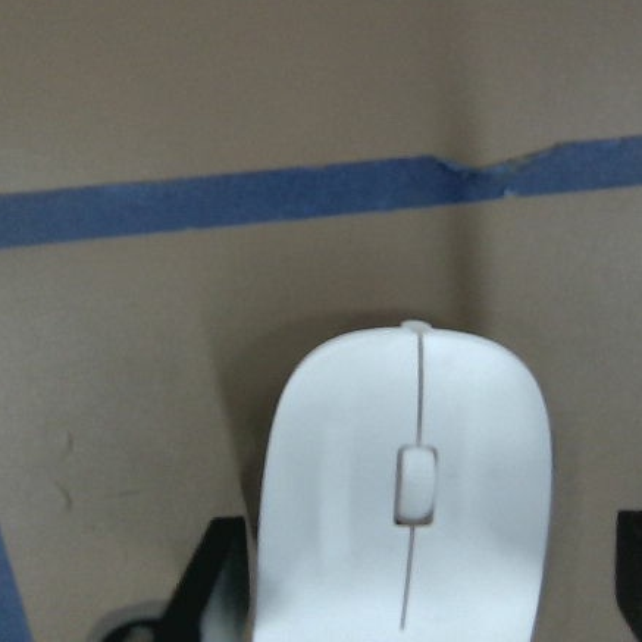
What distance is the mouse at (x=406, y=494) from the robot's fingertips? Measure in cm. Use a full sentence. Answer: The gap from the gripper tips to the mouse at (x=406, y=494) is around 3.6 centimetres.
